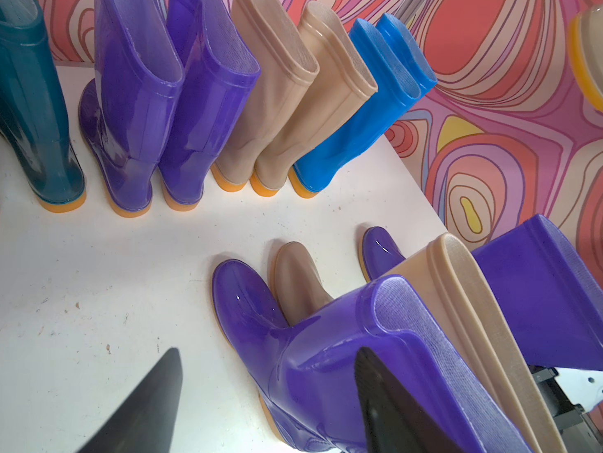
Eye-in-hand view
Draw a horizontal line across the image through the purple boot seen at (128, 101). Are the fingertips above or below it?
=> The fingertips appear below the purple boot seen at (128, 101) in the image.
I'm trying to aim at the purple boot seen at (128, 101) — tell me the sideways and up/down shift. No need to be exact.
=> That's 115 mm left and 58 mm up.
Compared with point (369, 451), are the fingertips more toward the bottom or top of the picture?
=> The fingertips are closer to the top edge than point (369, 451).
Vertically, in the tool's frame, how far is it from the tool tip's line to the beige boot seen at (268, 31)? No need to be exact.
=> The beige boot seen at (268, 31) is 113 mm up.
